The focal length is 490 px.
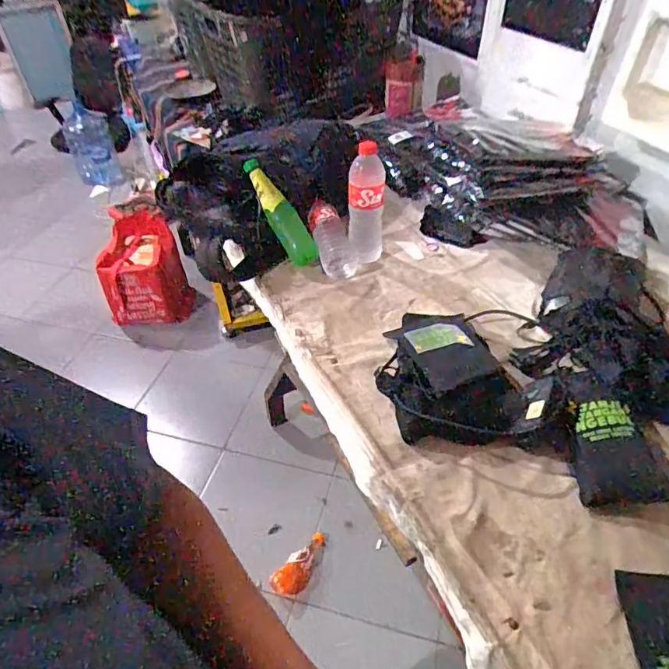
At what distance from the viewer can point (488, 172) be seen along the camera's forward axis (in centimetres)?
86.0

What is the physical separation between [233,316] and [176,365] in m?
0.315

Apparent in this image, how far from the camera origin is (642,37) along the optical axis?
0.757 metres

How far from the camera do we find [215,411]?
1891mm

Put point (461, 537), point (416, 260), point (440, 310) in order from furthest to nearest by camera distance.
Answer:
point (416, 260) > point (440, 310) > point (461, 537)

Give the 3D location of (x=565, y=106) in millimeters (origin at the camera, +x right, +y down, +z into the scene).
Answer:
(480, -473, 1017)

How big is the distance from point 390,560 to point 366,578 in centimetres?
8.4

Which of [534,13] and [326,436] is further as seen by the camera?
[326,436]

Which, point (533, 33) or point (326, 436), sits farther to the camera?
point (326, 436)

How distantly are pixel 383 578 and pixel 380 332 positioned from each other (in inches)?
36.21

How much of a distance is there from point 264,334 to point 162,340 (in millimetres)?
457

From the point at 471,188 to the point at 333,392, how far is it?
0.463 m

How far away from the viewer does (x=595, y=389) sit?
62.3cm

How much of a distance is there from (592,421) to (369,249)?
49.8cm

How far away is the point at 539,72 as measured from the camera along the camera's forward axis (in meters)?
1.036

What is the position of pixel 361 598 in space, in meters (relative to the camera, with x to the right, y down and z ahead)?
(0.076, 0.752, 1.368)

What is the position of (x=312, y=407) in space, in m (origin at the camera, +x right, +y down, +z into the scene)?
(-0.080, 0.261, 1.733)

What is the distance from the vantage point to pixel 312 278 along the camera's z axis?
3.009ft

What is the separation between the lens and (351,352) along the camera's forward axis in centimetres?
77.8

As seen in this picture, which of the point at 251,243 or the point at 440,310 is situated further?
the point at 251,243

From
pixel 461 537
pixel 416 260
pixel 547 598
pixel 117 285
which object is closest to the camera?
pixel 547 598

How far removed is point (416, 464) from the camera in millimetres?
611

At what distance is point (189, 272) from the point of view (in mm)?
2179
